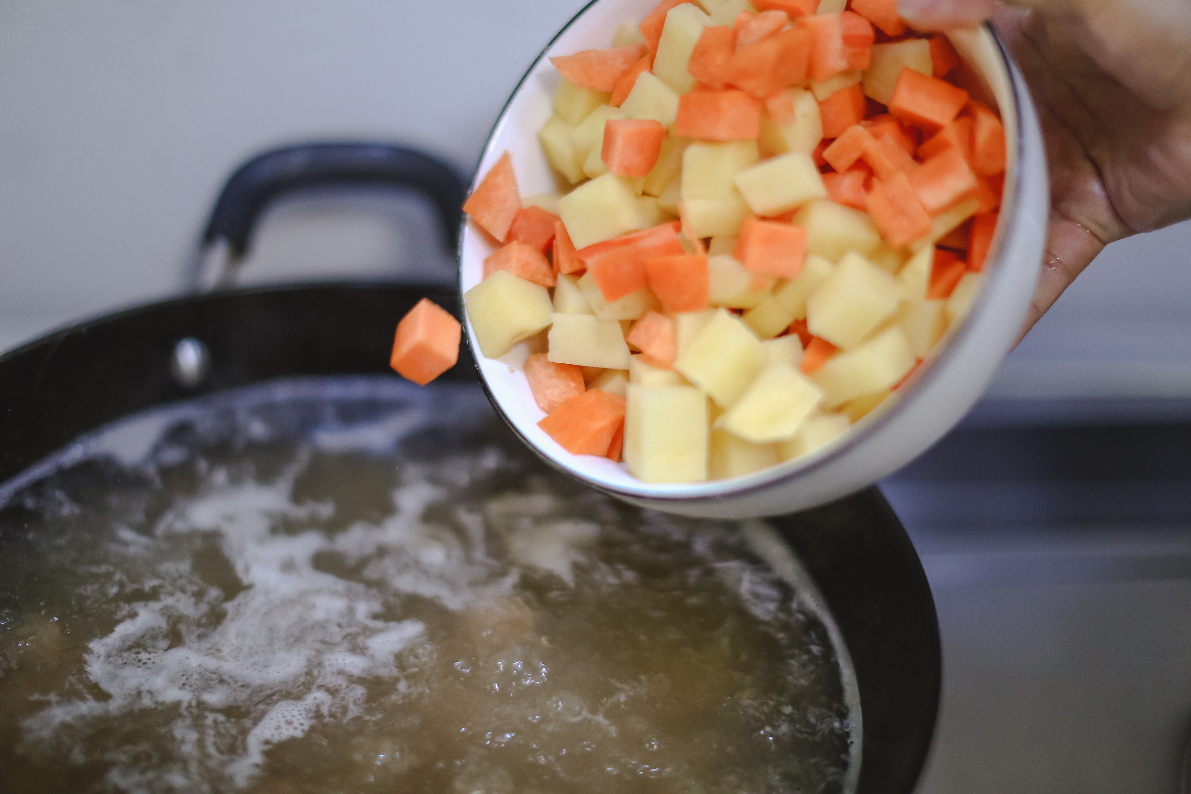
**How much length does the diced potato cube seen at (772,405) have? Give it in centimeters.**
2.0 centimeters.

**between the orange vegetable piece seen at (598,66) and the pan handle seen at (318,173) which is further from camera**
The pan handle.

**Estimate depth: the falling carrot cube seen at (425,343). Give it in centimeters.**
23.5 centimeters.

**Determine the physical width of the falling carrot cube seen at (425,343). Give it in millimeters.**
16 millimeters.

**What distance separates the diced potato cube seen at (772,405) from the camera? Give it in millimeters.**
204 millimeters.

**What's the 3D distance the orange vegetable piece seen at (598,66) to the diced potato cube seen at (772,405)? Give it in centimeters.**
9.6 centimeters.

